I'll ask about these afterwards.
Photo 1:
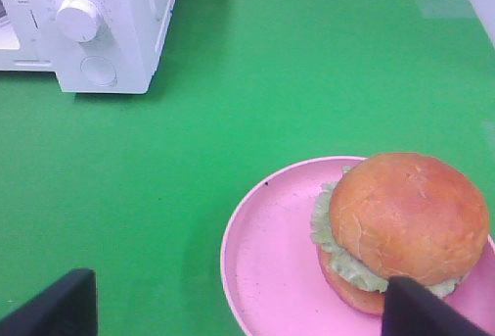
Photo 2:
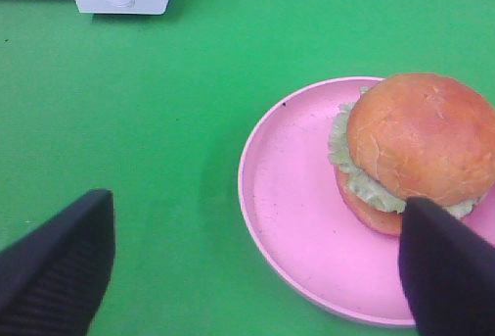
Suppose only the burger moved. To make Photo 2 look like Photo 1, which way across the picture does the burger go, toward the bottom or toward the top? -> Toward the bottom
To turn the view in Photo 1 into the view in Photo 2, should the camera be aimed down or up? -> Down
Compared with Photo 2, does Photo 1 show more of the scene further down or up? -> Up
